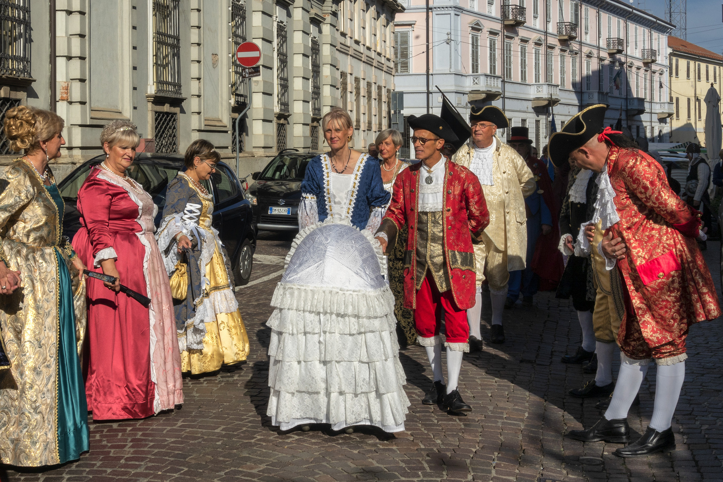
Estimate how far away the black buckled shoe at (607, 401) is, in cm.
556.6
